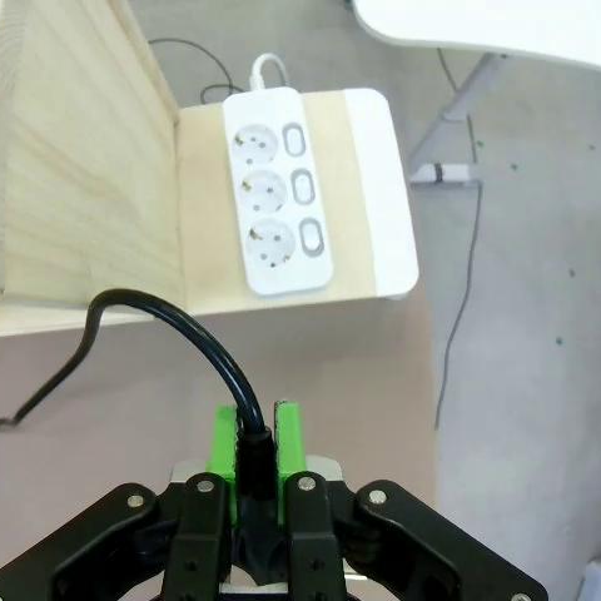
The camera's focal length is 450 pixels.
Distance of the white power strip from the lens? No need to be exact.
14 inches

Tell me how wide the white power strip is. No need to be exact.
3 inches

